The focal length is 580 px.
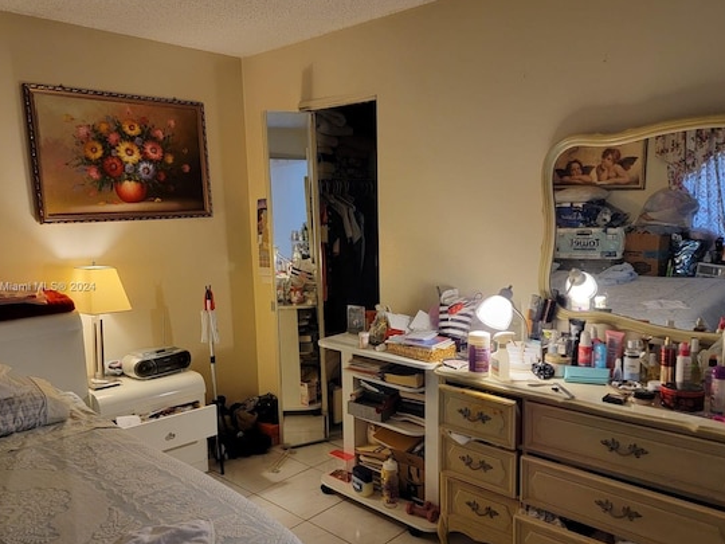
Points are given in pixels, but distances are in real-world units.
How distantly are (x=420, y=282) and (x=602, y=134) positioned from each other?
1.13 meters

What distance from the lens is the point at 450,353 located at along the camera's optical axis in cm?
256

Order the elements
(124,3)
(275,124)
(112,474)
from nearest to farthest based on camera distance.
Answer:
(112,474), (124,3), (275,124)

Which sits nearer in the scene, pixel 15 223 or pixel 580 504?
pixel 580 504

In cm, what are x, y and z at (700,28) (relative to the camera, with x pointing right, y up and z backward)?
(118, 85, -208)

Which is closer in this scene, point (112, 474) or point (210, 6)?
point (112, 474)

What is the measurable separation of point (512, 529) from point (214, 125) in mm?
2784

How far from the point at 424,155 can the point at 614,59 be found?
3.14ft

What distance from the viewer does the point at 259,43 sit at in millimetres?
3420

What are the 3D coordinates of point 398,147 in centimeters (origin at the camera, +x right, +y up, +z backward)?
(18, 65, -305)

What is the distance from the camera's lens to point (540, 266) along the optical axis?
2508mm

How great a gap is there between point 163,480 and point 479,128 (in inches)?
77.8

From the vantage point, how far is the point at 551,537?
208 cm

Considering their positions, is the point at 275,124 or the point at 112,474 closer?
the point at 112,474

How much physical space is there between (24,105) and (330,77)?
1566mm

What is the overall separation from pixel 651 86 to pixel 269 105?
2.21m

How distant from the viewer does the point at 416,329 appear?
9.18 ft

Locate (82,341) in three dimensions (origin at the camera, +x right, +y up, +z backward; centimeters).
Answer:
(-140, -35, -287)

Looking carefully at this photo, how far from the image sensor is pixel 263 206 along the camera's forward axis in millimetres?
3708

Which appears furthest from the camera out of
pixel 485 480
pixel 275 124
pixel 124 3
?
pixel 275 124

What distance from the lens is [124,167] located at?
3210 mm

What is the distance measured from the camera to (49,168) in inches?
115

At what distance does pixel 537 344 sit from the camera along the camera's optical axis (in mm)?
2466
